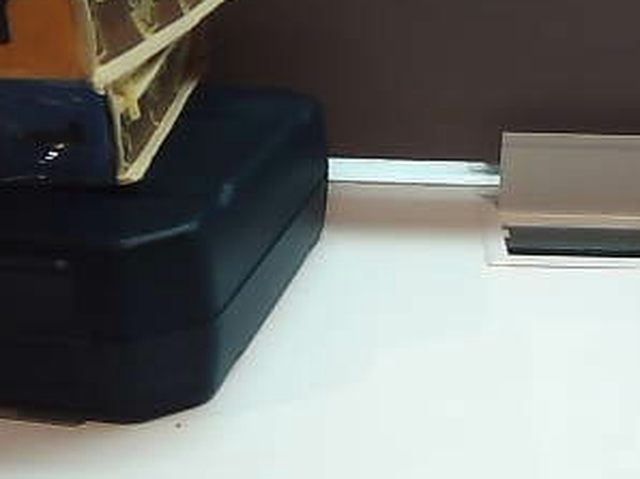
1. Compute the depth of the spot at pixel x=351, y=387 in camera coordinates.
~47.1 centimetres.
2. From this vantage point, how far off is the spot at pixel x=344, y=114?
~72.7 centimetres.
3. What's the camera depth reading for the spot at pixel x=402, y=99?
~71.9 centimetres.
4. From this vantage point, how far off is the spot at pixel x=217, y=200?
~45.5 centimetres.
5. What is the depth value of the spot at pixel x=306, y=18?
~70.1 centimetres.
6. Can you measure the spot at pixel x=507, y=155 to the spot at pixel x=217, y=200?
~30.0 centimetres.
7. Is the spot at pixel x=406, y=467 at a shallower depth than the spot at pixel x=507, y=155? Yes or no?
Yes.
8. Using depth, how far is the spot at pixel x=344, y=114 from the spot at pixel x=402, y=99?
~4.4 centimetres.
